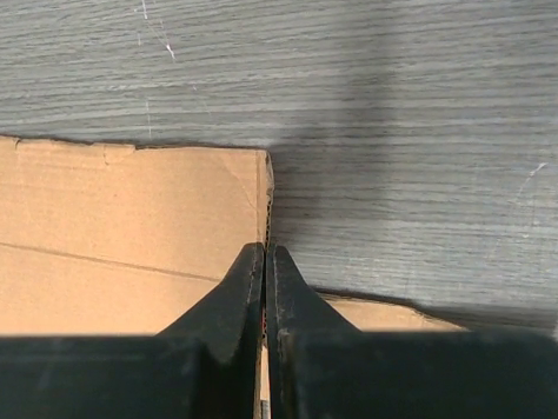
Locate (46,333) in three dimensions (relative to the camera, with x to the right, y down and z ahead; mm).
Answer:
(-131, 70, 259)

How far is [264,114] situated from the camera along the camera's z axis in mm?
183

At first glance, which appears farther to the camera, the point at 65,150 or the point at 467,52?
the point at 65,150

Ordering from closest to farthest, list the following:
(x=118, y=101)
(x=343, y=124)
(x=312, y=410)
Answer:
(x=312, y=410) < (x=343, y=124) < (x=118, y=101)

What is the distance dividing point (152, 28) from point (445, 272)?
15.3 cm

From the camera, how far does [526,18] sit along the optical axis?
14.7cm

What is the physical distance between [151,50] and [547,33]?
0.480ft

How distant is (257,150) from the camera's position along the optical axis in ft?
0.617

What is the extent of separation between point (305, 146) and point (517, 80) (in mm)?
77

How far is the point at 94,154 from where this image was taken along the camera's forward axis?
21.2 cm

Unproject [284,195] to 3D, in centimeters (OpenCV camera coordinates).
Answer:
(0.2, -0.6, 19.1)

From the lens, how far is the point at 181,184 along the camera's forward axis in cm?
20.1

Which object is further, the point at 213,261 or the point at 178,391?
the point at 213,261

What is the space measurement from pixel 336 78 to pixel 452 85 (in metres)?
0.041

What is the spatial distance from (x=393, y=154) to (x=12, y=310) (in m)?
0.225

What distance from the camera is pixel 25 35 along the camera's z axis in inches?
8.14

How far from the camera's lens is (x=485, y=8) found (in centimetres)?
15.0

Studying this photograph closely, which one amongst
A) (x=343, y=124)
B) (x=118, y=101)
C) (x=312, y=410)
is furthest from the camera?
(x=118, y=101)

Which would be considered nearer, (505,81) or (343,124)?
(505,81)

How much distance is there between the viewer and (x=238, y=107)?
0.186 m

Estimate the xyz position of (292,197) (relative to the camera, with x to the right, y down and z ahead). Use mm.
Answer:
(5, -5, 190)

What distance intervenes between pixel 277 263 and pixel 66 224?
149 millimetres

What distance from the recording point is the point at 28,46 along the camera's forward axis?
208 mm
